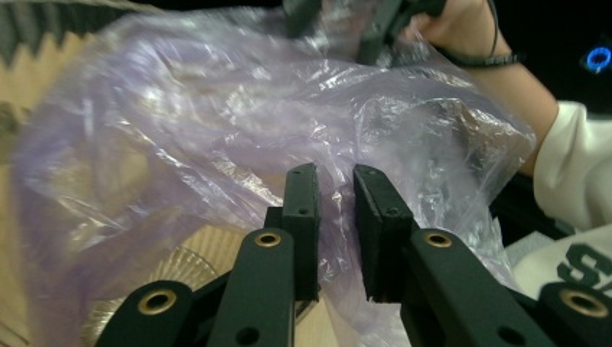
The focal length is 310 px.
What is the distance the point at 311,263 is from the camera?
0.260 feet

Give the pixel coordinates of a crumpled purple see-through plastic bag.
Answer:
[218, 109]

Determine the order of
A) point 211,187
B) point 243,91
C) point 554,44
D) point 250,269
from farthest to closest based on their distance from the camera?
1. point 554,44
2. point 243,91
3. point 211,187
4. point 250,269

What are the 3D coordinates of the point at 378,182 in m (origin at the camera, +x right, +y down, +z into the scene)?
(0.022, 0.003, 0.094)

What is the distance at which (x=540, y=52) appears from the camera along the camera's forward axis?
3.118ft

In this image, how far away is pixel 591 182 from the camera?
1.167 ft

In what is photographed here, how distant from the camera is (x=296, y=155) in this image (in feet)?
0.48

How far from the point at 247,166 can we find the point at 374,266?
9.4 cm

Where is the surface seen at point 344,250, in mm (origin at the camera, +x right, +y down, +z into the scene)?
(13, 26, 105)

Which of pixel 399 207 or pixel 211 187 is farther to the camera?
pixel 211 187

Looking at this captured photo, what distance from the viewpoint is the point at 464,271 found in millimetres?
61

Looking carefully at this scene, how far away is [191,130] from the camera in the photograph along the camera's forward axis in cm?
17.0

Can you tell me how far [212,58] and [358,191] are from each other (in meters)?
0.14

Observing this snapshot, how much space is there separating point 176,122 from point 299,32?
0.306ft

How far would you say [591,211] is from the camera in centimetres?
36.6

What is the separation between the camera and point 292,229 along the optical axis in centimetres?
7.8

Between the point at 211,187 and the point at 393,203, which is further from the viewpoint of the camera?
the point at 211,187
